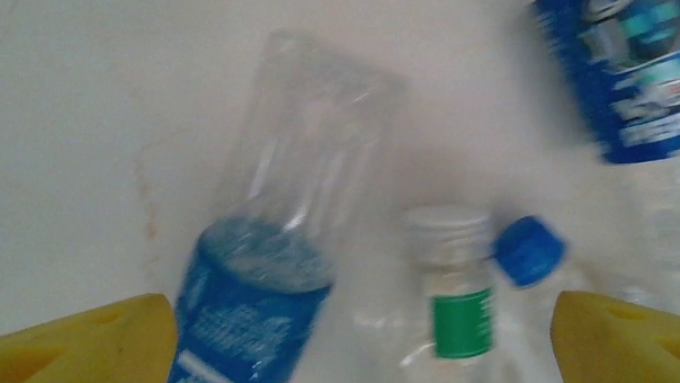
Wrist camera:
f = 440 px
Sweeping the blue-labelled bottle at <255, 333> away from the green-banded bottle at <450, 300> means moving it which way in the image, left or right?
left

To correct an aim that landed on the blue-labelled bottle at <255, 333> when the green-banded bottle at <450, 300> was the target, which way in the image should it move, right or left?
right

